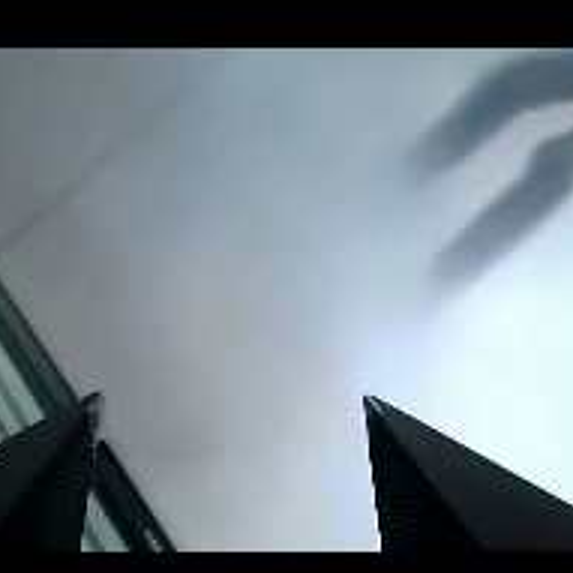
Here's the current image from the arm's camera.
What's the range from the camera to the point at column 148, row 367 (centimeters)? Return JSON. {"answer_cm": 46.6}
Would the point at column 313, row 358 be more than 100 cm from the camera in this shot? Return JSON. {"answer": false}
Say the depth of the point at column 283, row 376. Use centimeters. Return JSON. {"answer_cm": 43.6}
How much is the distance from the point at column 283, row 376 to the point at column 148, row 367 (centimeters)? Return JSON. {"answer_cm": 9.8}
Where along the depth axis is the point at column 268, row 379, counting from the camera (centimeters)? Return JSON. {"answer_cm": 43.9}
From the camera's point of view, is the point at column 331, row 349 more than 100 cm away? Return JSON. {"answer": false}
